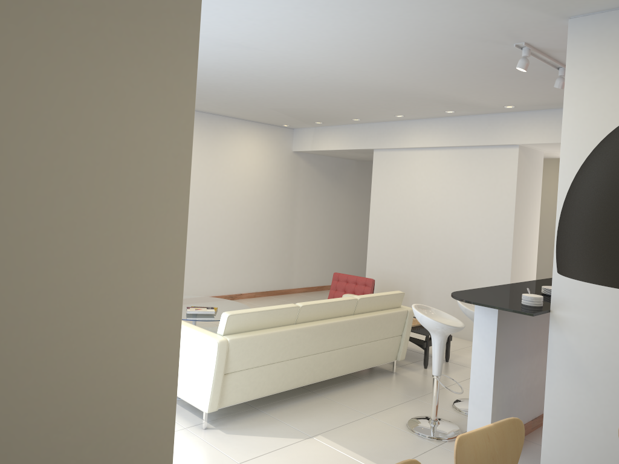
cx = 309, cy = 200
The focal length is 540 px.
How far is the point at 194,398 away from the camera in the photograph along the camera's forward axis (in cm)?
426

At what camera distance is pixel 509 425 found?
2.47 m

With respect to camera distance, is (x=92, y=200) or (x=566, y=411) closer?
(x=92, y=200)

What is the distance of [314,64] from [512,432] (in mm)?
3850

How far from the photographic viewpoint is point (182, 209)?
6.76 ft

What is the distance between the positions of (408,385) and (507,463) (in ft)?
10.5

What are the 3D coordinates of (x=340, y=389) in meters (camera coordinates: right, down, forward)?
(0.30, 1.87, 5.28)

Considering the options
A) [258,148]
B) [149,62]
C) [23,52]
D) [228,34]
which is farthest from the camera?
[258,148]

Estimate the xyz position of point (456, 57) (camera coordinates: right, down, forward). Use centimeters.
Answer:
(130, -127, 475)

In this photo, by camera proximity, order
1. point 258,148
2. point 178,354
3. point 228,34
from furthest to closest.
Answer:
1. point 258,148
2. point 228,34
3. point 178,354

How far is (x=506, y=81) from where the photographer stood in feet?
18.1

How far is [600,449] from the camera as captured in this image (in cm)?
336

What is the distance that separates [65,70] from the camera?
1.74 metres

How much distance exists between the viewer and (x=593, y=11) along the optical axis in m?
3.49

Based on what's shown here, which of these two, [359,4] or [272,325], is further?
[272,325]

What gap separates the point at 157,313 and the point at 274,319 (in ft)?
8.59

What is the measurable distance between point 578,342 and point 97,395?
298cm

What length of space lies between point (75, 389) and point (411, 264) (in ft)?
22.8

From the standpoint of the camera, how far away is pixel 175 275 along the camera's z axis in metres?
2.05

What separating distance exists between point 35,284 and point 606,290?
10.6ft

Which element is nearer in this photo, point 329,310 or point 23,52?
point 23,52

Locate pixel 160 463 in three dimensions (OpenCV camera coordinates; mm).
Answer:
(-569, 1003, 2043)

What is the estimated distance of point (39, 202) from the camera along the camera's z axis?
5.58ft
